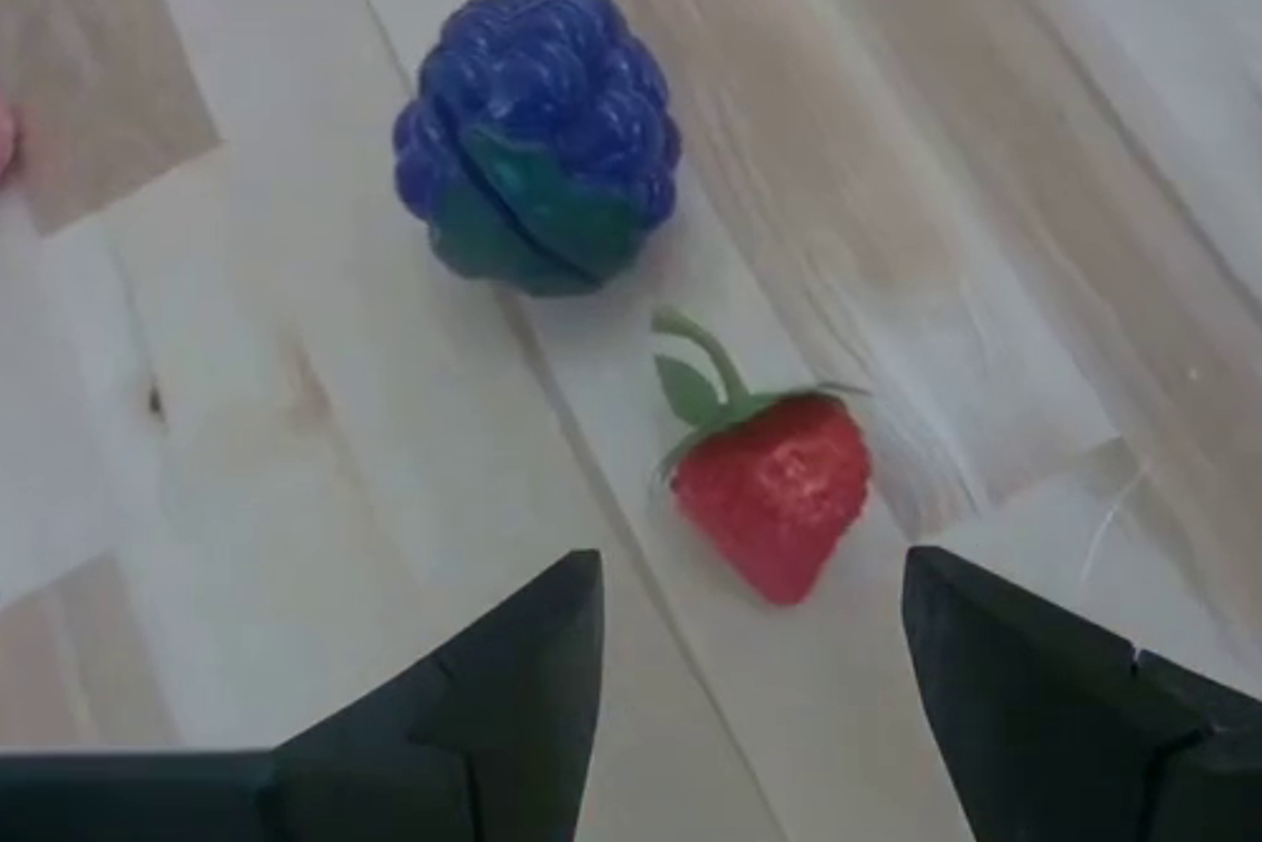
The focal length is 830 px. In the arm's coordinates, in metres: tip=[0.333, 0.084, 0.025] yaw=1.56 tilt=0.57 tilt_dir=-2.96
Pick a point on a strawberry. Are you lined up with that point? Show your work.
Strawberry: pixel (767, 469)
Where the gripper would land: (760, 581)
Offset right in the picture ~ 0.001 m
Offset up in the picture ~ 0.016 m
Picture right, in the arm's axes = (cos(yaw), sin(yaw)) = (cos(1.56), sin(1.56)) = (0.011, 1.000)
Picture up, in the arm's axes = (-sin(yaw), cos(yaw)) = (-1.000, 0.011)
Move = offset right * picture right + offset up * picture up = 0.001 * (0.011, 1.000) + 0.016 * (-1.000, 0.011) = (-0.016, 0.001) m
New position = tip + move = (0.333, 0.084) + (-0.016, 0.001) = (0.317, 0.085) m
Length of the move = sqrt((-0.016)**2 + 0.001**2) = 0.016 m
Lined up (within 0.02 m)? 0.016 < 0.02, so yes
